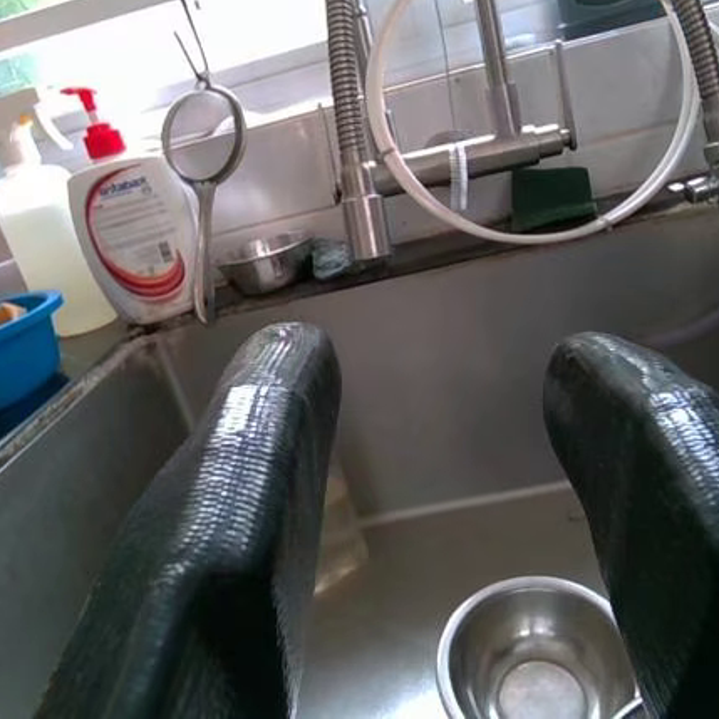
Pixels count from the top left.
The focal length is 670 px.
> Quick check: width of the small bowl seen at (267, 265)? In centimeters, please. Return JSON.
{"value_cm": 6.9}
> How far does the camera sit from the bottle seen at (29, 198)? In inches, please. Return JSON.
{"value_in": 20.7}
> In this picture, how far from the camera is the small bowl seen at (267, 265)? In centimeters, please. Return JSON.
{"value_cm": 51.8}
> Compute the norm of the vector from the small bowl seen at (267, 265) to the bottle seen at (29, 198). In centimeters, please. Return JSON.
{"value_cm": 19.9}
